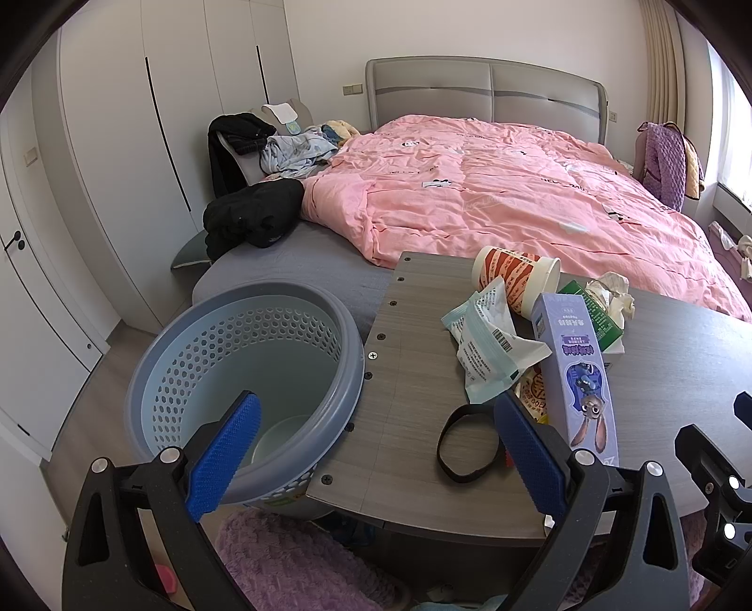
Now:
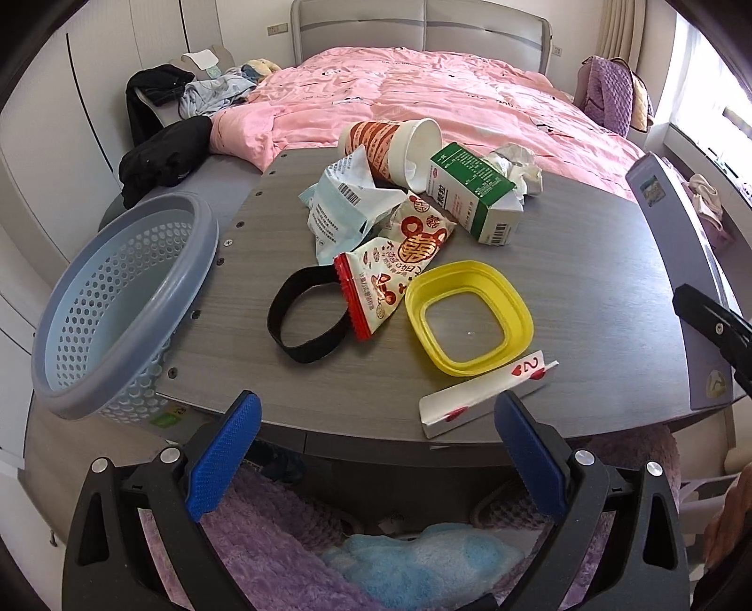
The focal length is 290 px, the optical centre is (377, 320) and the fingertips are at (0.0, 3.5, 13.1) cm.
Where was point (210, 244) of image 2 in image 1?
[361, 361]
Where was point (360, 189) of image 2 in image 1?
[513, 339]
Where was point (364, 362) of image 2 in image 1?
[504, 482]
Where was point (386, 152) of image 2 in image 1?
[521, 293]
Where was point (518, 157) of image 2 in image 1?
[616, 286]
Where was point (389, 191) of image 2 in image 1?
[536, 342]
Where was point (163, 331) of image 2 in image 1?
[325, 446]
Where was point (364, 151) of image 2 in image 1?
[503, 287]
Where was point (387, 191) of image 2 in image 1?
[535, 343]
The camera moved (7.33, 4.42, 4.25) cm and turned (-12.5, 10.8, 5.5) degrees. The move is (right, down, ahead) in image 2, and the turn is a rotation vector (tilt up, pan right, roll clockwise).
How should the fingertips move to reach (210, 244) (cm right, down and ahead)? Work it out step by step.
Same point in image 1: (361, 361)
Lens distortion: too large to triangulate
Depth ≈ 19.6 cm
Right of the camera ≈ -13.2 cm
Down from the camera ≈ -6.0 cm
From the fingertips = (right, down, depth) − fingertips = (-13.2, -6.0, 19.6) − (0.0, 3.5, 13.1) = (-13.2, -9.5, 6.5) cm
Between the fingers? no
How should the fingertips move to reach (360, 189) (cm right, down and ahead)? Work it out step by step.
Same point in image 1: (513, 339)
Lens distortion: too large to triangulate
Depth ≈ 17.3 cm
Right of the camera ≈ -1.1 cm
Down from the camera ≈ -8.5 cm
From the fingertips = (right, down, depth) − fingertips = (-1.1, -8.5, 17.3) − (0.0, 3.5, 13.1) = (-1.1, -12.0, 4.2) cm
Between the fingers? no
